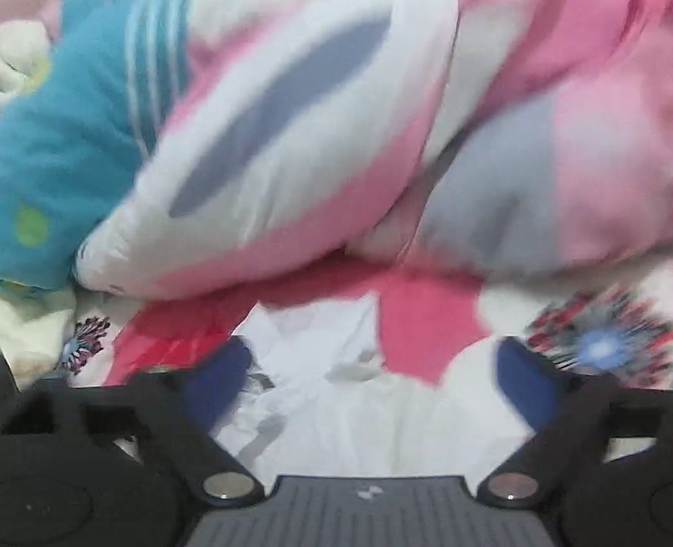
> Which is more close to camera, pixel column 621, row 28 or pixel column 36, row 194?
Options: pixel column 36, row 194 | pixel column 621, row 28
pixel column 621, row 28
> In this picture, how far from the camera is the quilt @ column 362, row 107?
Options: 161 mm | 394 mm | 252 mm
394 mm
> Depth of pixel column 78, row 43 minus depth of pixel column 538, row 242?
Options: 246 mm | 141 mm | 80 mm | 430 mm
141 mm
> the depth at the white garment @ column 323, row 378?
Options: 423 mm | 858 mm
423 mm
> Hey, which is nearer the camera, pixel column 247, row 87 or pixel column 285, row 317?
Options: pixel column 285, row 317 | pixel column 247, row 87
pixel column 247, row 87
